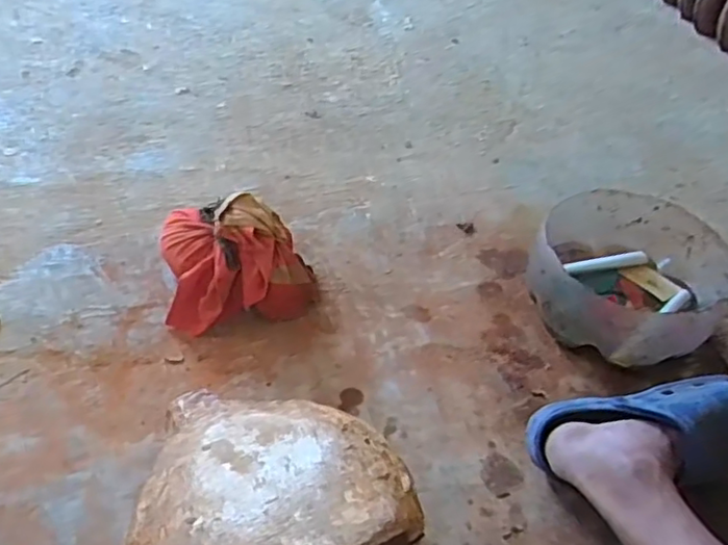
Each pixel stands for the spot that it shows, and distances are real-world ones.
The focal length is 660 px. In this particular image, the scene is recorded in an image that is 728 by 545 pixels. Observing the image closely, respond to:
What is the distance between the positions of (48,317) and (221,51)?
2.493 feet

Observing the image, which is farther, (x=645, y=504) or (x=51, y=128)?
(x=51, y=128)

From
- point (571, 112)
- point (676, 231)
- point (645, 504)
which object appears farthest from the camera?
point (571, 112)

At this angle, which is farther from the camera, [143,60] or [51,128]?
[143,60]

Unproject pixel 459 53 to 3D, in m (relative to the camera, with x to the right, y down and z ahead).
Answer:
(0.208, -0.479, 1.455)

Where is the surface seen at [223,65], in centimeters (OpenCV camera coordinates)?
(-29.1, -43.0, 135.2)

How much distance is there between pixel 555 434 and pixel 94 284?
0.628 meters

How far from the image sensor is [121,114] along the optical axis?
1.190m

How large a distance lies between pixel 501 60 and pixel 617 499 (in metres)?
1.031

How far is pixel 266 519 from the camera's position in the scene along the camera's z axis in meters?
0.568

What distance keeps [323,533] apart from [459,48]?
1.189 meters

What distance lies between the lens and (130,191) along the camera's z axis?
3.428 feet

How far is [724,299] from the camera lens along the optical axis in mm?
853

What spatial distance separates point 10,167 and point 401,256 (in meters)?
0.654

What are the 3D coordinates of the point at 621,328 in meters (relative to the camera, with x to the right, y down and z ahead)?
(0.298, 0.065, 0.783)

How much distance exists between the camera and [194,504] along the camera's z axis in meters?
0.582

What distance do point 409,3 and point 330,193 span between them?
774 mm

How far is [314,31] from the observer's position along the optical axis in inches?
58.32

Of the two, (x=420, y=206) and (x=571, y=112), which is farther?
(x=571, y=112)

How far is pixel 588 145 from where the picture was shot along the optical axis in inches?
47.98

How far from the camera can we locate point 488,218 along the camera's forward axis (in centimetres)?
105.3

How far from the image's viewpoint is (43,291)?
0.877 m

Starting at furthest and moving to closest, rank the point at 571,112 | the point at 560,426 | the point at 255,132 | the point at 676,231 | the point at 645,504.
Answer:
the point at 571,112
the point at 255,132
the point at 676,231
the point at 560,426
the point at 645,504
